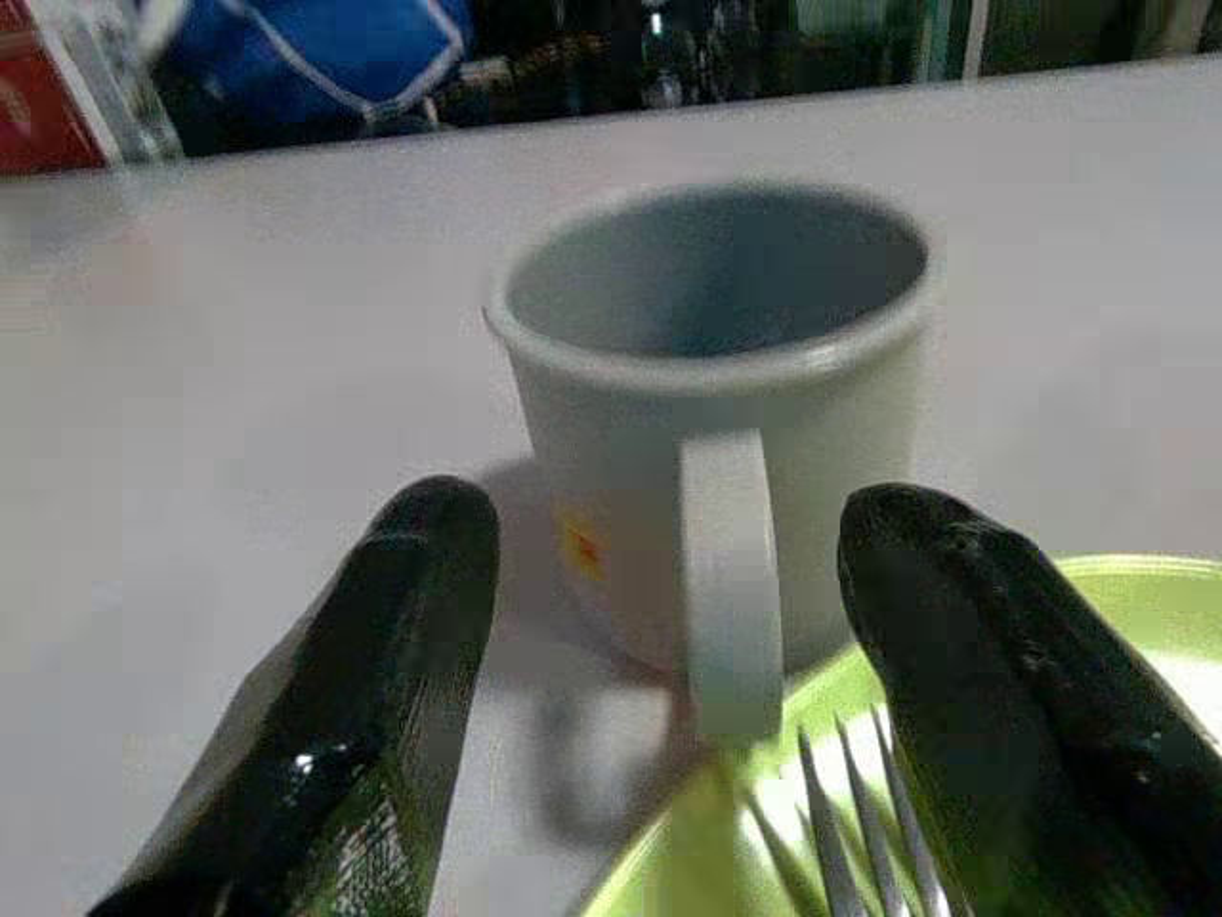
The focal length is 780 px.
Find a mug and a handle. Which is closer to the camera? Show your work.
Mug: pixel (711, 297), depth ≈ 18.4 cm
Handle: pixel (732, 587), depth ≈ 10.4 cm
Compare the depths: 10.4 < 18.4
Answer: handle
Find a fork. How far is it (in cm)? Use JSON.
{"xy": [837, 868], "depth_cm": 11.9}
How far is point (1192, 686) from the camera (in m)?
0.136
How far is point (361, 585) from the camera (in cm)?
7.1
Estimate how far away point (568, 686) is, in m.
0.159
